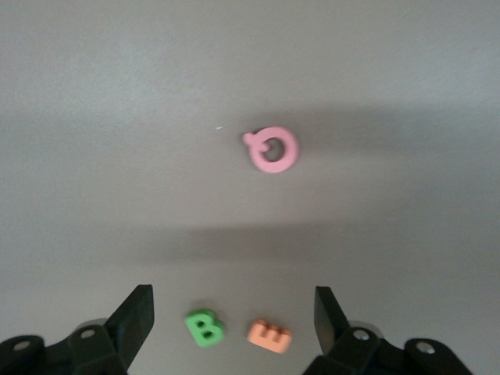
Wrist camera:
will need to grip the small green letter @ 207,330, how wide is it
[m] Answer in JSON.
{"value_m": 0.025}

